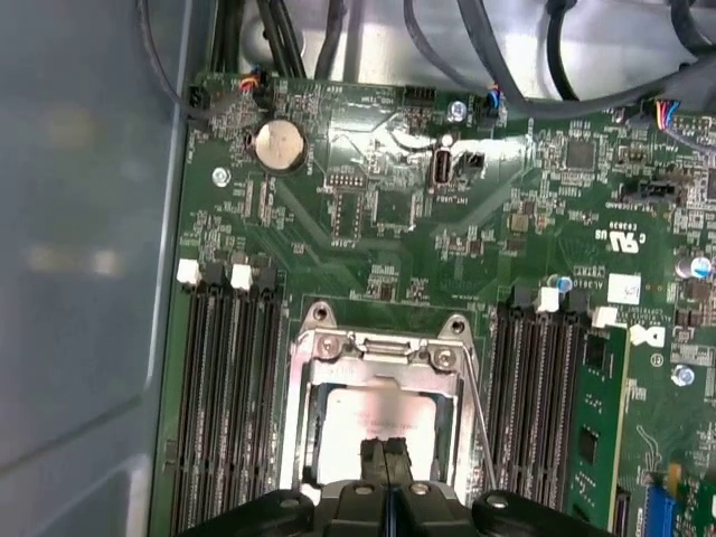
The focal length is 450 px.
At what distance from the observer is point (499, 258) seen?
18.1cm

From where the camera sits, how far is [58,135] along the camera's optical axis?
115 millimetres

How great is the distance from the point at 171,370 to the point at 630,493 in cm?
18.8

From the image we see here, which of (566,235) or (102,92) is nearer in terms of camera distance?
(102,92)

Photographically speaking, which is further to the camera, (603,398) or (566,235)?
(566,235)

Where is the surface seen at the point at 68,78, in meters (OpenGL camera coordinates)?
(-0.076, 0.052, -0.116)

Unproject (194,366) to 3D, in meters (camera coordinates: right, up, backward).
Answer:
(-0.065, -0.038, -0.179)

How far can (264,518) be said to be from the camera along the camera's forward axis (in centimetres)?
9.4

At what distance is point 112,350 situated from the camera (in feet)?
0.49

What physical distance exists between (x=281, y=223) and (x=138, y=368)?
0.08 metres

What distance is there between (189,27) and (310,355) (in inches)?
5.62

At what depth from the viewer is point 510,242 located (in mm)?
180

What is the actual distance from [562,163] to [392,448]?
0.13m

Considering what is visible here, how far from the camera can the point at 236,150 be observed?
0.18 m

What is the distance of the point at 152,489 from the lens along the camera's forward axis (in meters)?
0.18

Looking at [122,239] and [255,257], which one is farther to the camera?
[255,257]

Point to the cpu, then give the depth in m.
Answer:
[375, 415], 0.172 m

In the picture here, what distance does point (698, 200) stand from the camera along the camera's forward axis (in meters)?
0.18
